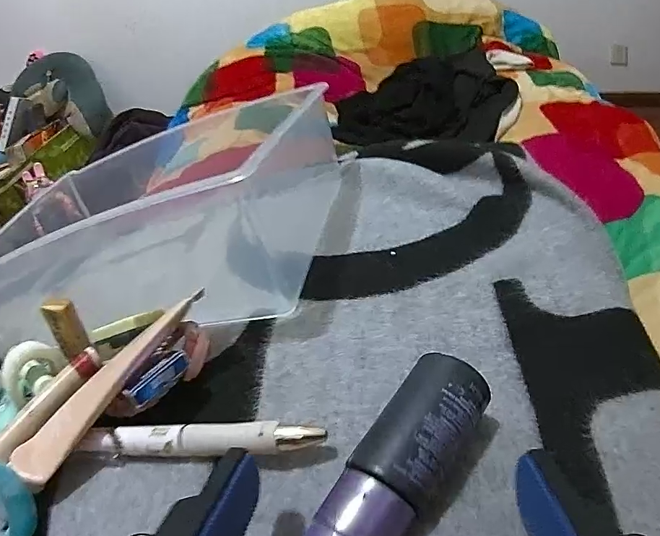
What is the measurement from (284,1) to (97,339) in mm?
1590

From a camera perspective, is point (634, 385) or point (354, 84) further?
point (354, 84)

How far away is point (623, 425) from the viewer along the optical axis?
106 mm

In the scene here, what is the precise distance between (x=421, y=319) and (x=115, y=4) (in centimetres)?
184.8

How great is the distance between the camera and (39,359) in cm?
18.2

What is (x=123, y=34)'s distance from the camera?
145.9 cm

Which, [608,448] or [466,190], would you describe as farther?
[466,190]

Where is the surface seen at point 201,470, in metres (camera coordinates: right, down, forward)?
(-0.045, 0.065, 0.134)

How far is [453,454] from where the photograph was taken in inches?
4.12

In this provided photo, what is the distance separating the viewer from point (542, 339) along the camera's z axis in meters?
0.14

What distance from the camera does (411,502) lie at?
3.79 inches

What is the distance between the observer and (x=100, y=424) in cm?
16.6

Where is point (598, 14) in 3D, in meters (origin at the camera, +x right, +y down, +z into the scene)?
(0.966, -1.037, 1.290)

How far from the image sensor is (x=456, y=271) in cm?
18.4

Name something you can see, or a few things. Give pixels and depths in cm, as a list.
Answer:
- bottle (386, 487): 9.7 cm
- slim white pen (206, 437): 13.4 cm

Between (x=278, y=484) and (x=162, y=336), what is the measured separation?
69 millimetres

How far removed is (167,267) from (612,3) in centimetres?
186.0

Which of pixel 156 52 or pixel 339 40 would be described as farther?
pixel 156 52
